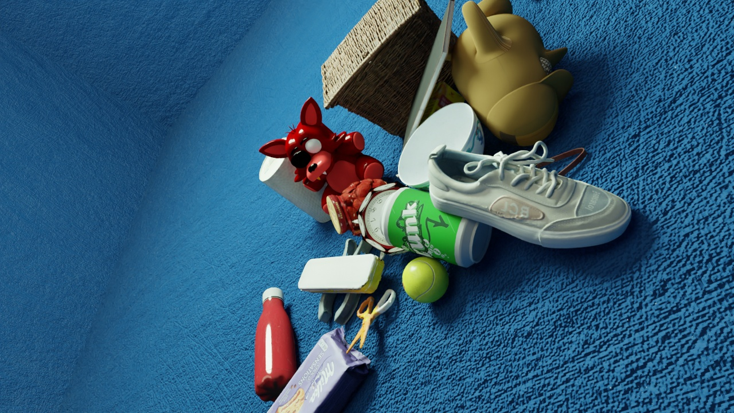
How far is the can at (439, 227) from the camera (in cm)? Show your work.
Edges: (389, 211), (488, 245)
Real span ≈ 14.5 cm
Span in pixels = sqrt((488 - 389)^2 + (245 - 211)^2) = 105 px
Focal length ≈ 530 px
Distance = focal length * real span / span in pixels = 530 * 14.5 / 105 = 73.2 cm
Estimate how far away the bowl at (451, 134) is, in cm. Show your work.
Edges: (396, 175), (480, 123)
Real span ≈ 14.6 cm
Span in pixels = sqrt((480 - 396)^2 + (175 - 123)^2) = 99 px
Distance = focal length * real span / span in pixels = 530 * 14.6 / 99 = 78.2 cm
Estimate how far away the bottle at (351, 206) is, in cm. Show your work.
Edges: (385, 181), (338, 233)
Real span ≈ 12.1 cm
Span in pixels = sqrt((385 - 338)^2 + (233 - 181)^2) = 70 px
Distance = focal length * real span / span in pixels = 530 * 12.1 / 70 = 91.6 cm
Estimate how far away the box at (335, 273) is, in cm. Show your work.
Edges: (301, 274), (381, 273)
Real span ≈ 13.9 cm
Span in pixels = sqrt((381 - 301)^2 + (274 - 273)^2) = 80 px
Distance = focal length * real span / span in pixels = 530 * 13.9 / 80 = 92.1 cm
